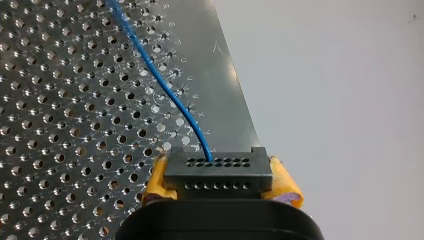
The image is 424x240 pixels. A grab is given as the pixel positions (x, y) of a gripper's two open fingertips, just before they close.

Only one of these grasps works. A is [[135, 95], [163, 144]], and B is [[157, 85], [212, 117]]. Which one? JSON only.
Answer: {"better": "B", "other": "misses"}

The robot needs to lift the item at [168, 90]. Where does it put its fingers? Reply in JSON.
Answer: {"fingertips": [[156, 63], [191, 133]]}

